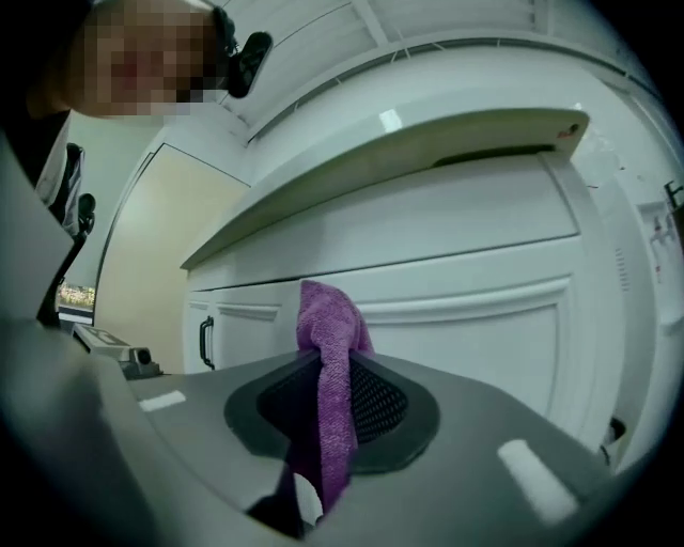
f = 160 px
quick check: the spot at pixel (339, 391) or the spot at pixel (456, 270) closer to cam?
=> spot at pixel (339, 391)
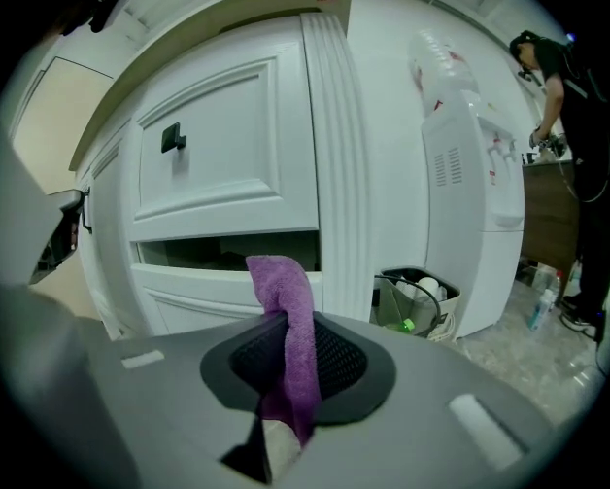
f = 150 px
quick check: the spot at pixel (336, 262) or the spot at pixel (257, 336) closer to cam?
=> spot at pixel (257, 336)
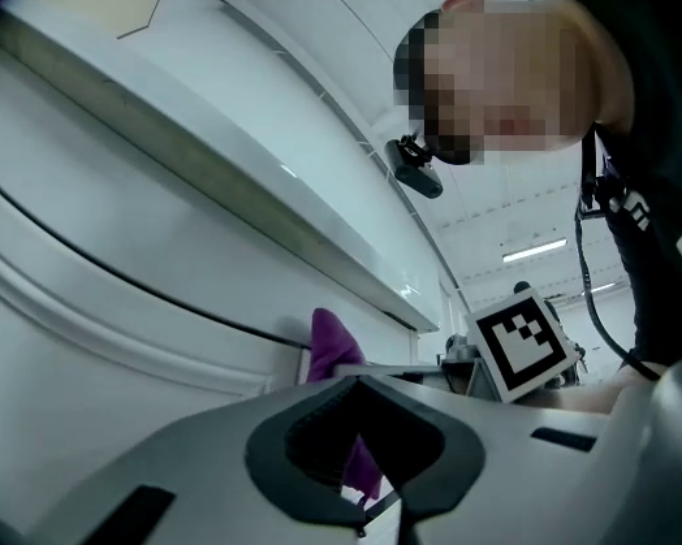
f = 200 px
quick check: the spot at pixel (517, 221) or the spot at pixel (417, 285) closer to cam?
=> spot at pixel (417, 285)
